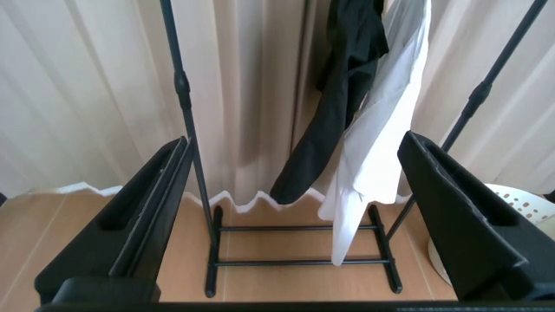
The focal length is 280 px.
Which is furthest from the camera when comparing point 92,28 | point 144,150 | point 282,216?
point 282,216

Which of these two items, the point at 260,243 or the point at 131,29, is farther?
the point at 260,243

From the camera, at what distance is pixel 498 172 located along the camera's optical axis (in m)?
1.230

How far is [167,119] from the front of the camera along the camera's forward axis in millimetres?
874

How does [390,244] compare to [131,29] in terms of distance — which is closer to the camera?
[131,29]

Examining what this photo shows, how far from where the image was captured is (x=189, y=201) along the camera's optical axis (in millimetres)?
1339

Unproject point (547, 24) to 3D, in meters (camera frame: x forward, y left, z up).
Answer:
(0.736, -0.726, 0.347)

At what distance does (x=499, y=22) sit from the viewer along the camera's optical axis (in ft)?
2.421

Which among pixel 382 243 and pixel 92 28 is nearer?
pixel 92 28

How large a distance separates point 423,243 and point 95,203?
59.73 inches

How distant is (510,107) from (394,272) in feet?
2.434

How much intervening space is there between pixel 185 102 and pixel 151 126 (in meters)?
0.442

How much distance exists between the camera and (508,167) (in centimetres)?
121.1

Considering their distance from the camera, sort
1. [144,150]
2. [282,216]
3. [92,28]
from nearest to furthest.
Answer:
[92,28]
[144,150]
[282,216]

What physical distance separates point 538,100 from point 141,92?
1.277 metres

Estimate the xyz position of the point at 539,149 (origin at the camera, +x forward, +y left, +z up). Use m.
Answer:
(1.127, -1.085, 0.024)

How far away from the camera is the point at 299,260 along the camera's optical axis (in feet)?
3.872

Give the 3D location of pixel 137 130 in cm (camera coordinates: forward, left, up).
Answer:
(90.6, 44.4, 8.2)

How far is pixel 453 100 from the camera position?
93.8 centimetres

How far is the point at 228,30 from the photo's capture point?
677 mm

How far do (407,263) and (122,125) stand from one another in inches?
47.92

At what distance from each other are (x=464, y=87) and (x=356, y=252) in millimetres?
760

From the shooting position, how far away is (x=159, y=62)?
0.727 m
